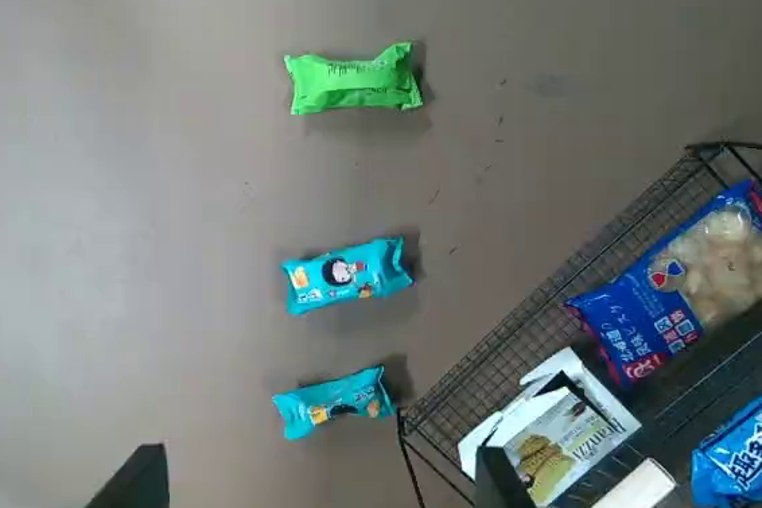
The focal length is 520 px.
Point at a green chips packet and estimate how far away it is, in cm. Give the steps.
Position in the image: (354, 80)
Edge pixels: (293, 89), (417, 74)
Span in the image = sqrt((417 - 293)**2 + (89 - 74)**2) = 125 px
Actual span ~ 12.0 cm
Depth = focal length * actual span / span in the image = 520 * 12.0 / 125 = 49.9 cm
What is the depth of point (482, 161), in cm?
51.5
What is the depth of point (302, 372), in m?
0.566
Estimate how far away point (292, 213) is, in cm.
53.8
